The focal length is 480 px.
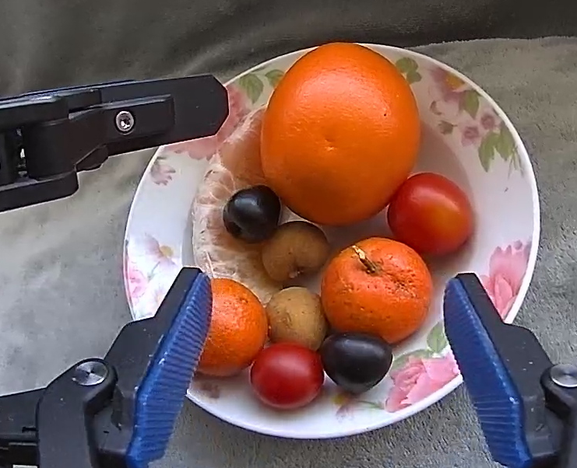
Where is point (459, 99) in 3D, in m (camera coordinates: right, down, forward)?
(0.075, -0.058, 0.195)

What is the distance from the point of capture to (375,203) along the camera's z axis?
0.181 m

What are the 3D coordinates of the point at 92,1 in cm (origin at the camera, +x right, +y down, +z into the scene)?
(-13.6, -15.1, 27.6)

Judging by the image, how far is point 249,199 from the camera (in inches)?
7.53

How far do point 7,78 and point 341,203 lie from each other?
0.362 meters

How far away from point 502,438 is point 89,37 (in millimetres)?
348

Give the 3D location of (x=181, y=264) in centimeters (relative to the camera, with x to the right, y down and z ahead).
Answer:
(-5.0, 1.5, 21.9)

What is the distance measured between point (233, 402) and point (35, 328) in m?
0.154

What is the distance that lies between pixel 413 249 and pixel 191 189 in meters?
0.112

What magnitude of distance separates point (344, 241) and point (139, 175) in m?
0.133

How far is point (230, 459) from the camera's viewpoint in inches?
7.60

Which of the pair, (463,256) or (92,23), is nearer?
(463,256)

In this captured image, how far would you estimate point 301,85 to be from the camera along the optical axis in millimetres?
178

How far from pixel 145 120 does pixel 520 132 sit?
17.4 cm

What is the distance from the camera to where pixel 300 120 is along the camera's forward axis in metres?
0.174

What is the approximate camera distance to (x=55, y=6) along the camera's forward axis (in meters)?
0.281

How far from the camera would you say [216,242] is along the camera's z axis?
20.3 centimetres

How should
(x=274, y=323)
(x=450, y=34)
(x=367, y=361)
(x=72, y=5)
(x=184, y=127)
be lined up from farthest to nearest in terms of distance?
(x=72, y=5) > (x=450, y=34) > (x=274, y=323) > (x=367, y=361) > (x=184, y=127)

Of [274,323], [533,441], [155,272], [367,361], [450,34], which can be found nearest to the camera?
[533,441]

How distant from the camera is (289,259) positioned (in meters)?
0.198

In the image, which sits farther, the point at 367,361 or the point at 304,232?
the point at 304,232

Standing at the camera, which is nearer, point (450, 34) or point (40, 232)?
point (450, 34)

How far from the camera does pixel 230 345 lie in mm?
165
